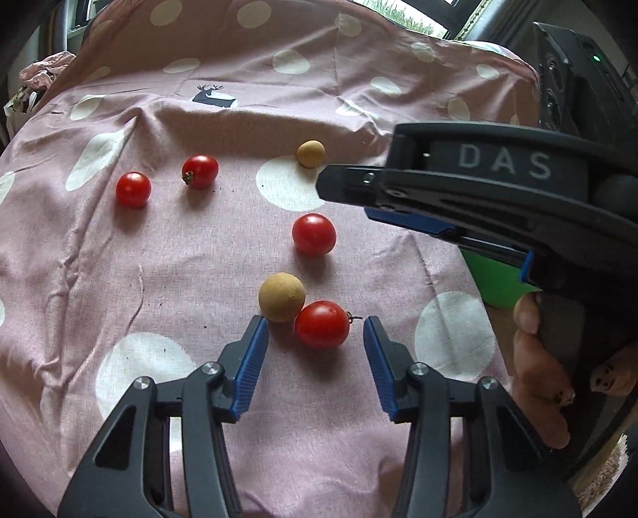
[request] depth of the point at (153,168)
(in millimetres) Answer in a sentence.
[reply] The z-distance from the camera to the point at (153,168) is 158 mm.
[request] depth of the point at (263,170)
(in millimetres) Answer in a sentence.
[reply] The z-distance from the camera to the point at (263,170) is 200 mm.
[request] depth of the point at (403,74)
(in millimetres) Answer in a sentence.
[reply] The z-distance from the camera to the point at (403,74) is 401 mm.
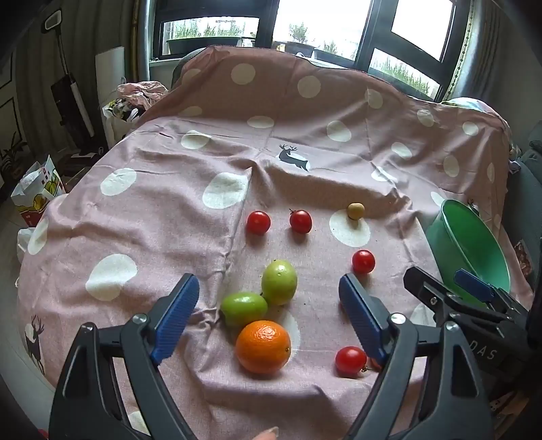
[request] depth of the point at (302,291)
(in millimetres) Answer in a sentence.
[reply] The z-distance from the camera to the point at (302,291) is 210 mm.
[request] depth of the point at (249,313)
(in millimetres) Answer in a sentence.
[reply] The z-distance from the camera to the point at (249,313) is 159 mm.
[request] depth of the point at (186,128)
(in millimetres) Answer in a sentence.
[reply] The z-distance from the camera to the point at (186,128) is 399 mm.
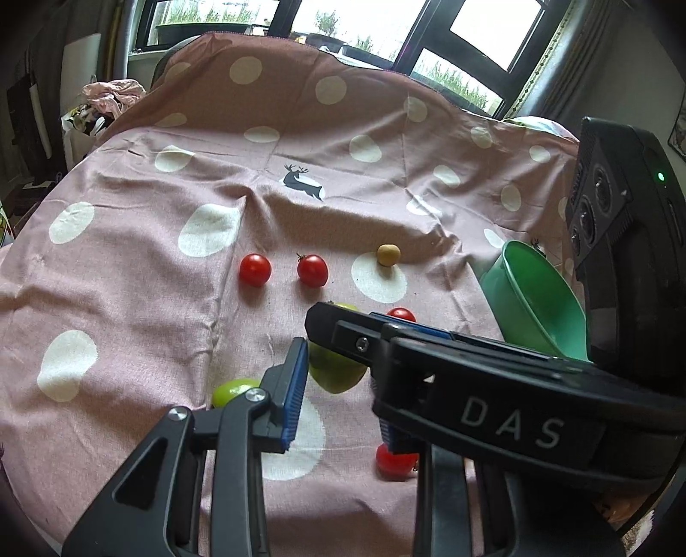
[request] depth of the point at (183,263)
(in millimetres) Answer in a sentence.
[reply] The z-distance from the camera to the point at (183,263) is 186 mm.
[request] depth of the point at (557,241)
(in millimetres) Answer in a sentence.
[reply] The z-distance from the camera to the point at (557,241) is 529 mm.
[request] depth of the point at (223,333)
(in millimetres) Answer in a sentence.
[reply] The z-distance from the camera to the point at (223,333) is 170 mm.
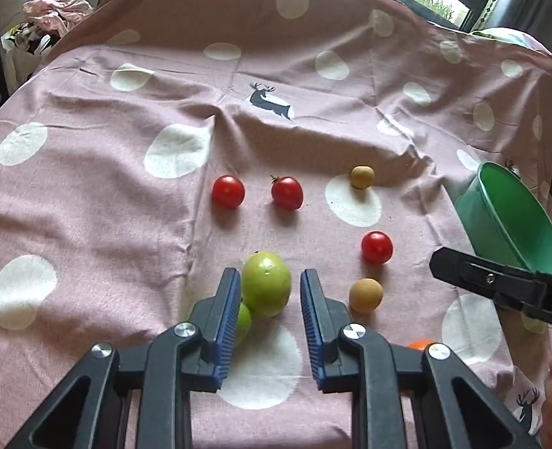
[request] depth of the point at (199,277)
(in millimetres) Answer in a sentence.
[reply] The z-distance from the camera to the point at (199,277) is 184 mm.
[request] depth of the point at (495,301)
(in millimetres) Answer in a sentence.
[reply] The z-distance from the camera to the point at (495,301) is 101 mm.
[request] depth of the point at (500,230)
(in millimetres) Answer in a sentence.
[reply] The z-distance from the camera to the point at (500,230) is 206 mm.
